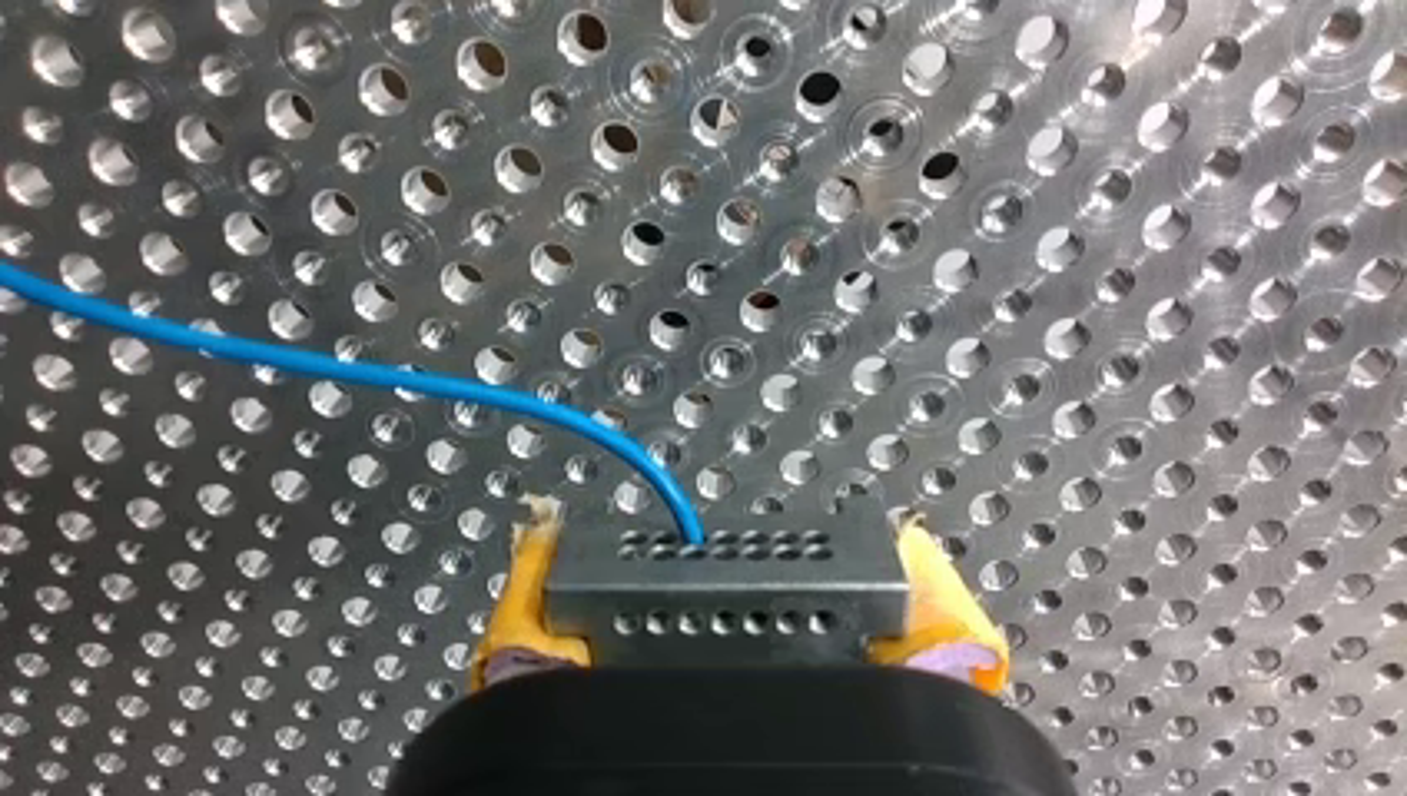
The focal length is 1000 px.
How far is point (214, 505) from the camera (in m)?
0.248
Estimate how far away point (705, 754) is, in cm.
7.6
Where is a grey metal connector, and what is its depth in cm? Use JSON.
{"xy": [731, 562], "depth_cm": 11.7}
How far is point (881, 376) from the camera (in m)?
0.217
